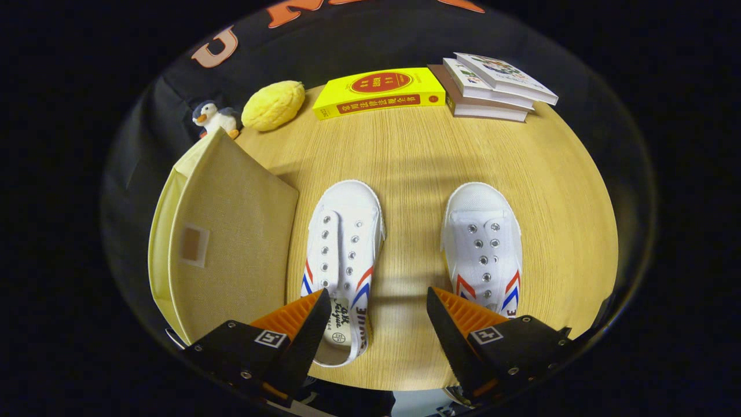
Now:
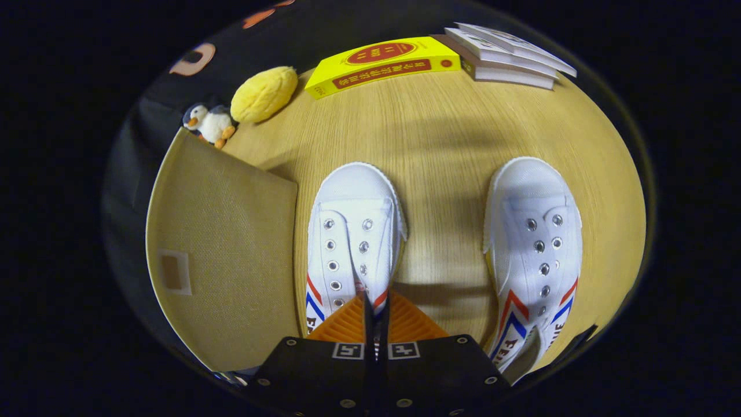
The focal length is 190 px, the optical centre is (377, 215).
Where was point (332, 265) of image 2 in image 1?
[326, 251]
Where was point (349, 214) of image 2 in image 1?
[344, 214]
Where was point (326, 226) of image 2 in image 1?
[325, 221]
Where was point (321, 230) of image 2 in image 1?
[320, 224]
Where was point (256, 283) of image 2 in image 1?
[258, 266]
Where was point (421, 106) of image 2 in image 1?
[406, 138]
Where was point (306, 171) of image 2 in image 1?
[307, 182]
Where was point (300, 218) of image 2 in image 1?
[298, 219]
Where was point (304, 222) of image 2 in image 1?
[303, 222]
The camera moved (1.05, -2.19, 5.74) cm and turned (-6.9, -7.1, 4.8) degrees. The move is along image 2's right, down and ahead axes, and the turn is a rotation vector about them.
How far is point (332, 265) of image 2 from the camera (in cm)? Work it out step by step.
In image 1: (326, 251)
Lens distortion: too large to triangulate
Depth by eye ≈ 13.9 cm
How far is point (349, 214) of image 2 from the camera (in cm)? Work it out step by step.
In image 1: (344, 214)
Lens distortion: small
Without the rotation = (344, 214) rotated by (6.9, 7.1, -4.8) degrees = (367, 193)
Disparity in y = 193 − 214 = -21 px
Pixels from centre = 193 − 215 = -22 px
Depth = (focal length × move down − pixels from centre × move ahead) / disparity = (190 × (-2.19) − (-22) × 5.74) / (-21) = (-416.1 − (-126.28)) / (-21) = -289.82 / (-21) = 13.8 cm
